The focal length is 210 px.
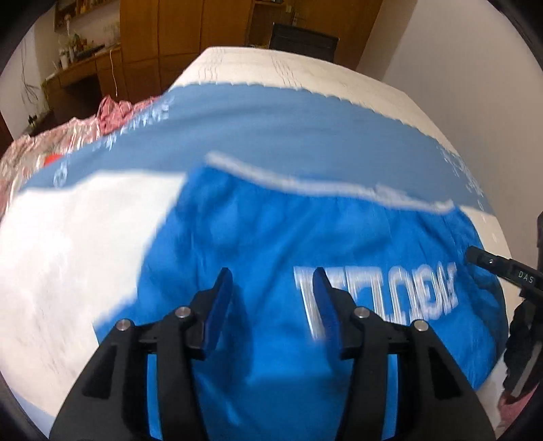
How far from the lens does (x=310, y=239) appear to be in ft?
0.54

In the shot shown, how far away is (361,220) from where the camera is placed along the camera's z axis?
0.600ft

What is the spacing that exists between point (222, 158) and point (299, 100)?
24.8cm

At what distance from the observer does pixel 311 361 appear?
10.9 centimetres

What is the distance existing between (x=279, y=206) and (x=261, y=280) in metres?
0.07

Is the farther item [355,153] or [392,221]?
[355,153]

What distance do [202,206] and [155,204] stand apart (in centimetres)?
7.5

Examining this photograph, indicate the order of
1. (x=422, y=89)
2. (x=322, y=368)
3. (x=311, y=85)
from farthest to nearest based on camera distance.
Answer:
(x=422, y=89) > (x=311, y=85) > (x=322, y=368)

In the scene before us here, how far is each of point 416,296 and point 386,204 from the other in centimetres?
10.7

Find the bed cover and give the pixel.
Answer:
(67, 237)

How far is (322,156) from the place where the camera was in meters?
0.28

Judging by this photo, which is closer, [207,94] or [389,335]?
[389,335]

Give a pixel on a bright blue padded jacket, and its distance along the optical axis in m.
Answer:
[257,237], 0.159 m

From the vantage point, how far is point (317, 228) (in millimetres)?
172

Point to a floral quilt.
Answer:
(20, 156)

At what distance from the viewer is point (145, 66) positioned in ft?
3.85

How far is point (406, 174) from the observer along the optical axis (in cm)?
31.3

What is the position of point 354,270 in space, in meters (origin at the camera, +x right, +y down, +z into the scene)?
(0.065, 0.038, 0.157)

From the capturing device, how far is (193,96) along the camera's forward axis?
32.1 centimetres

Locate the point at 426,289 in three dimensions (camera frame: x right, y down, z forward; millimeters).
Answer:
(150, 65, 157)
